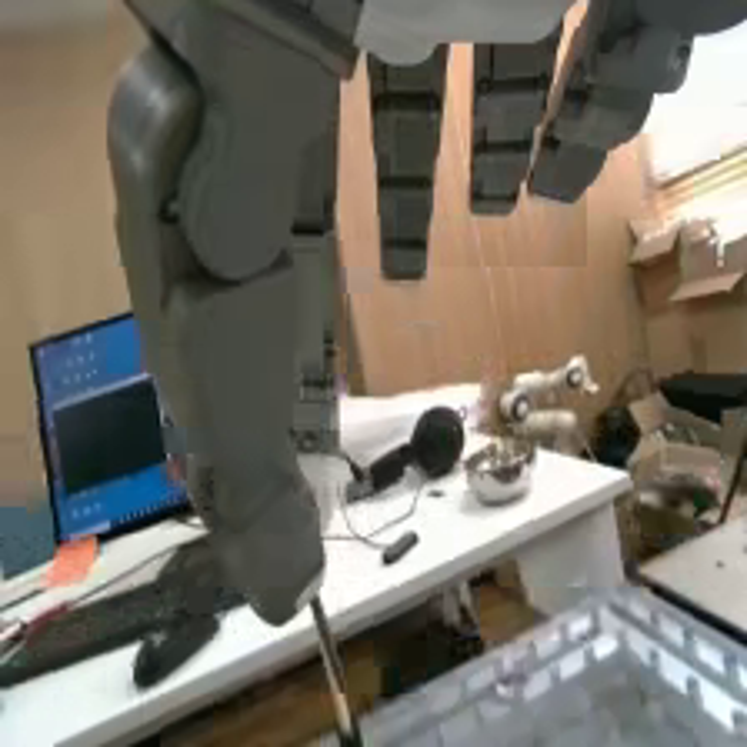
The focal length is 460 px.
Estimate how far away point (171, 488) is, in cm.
89.2
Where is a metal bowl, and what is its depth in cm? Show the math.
Location: (498, 471)
Edges: (471, 488), (534, 457)
Apparent span = √((534 − 471)² + (488 − 457)²) = 70 px
True span ≈ 10.6 cm
Distance from the camera = focal length × true span ÷ apparent span = 460 × 10.6 ÷ 70 = 69.7 cm
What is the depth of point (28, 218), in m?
2.420
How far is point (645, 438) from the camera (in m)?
2.390
